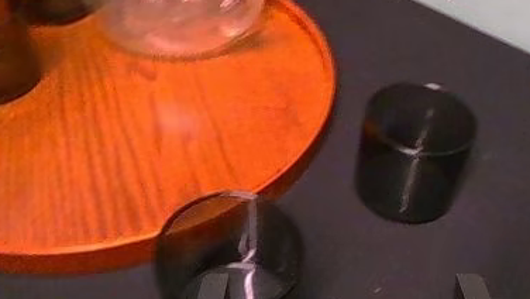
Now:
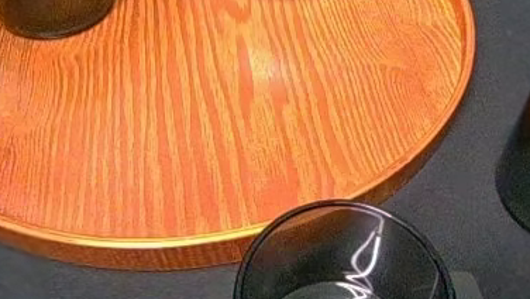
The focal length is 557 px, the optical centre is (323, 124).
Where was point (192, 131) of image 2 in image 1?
[116, 167]
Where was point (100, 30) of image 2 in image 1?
[32, 96]
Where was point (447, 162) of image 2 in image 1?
[316, 172]
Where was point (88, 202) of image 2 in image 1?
[34, 226]
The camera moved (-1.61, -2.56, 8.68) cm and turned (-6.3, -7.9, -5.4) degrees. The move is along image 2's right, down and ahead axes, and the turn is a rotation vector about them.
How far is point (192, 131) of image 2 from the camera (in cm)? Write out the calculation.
In image 1: (116, 167)
Lens distortion: small
With the camera's turn undone = (116, 167) rotated by (6.3, 7.9, 5.4) degrees = (200, 90)
Shift in y = 90 - 131 = -41 px
Pixels from centre = 90 - 124 = -34 px
Depth = (focal length * move down - pixels from centre * move ahead) / shift = (557 * (-2.56) - (-34) * 8.68) / (-41) = (-1425.92 - (-295.12)) / (-41) = -1130.8 / (-41) = 27.6 cm
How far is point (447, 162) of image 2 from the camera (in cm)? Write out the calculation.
In image 1: (316, 172)
Lens distortion: small
With the camera's turn undone = (316, 172) rotated by (6.3, 7.9, 5.4) degrees = (391, 114)
Shift in x = 391 - 447 = -56 px
Pixels from centre = 391 - 323 = 68 px
Depth = (focal length * move right - pixels from centre * move ahead) / shift = (557 * (-1.61) - 68 * 8.68) / (-56) = (-896.77 - 590.24) / (-56) = -1487.01 / (-56) = 26.6 cm
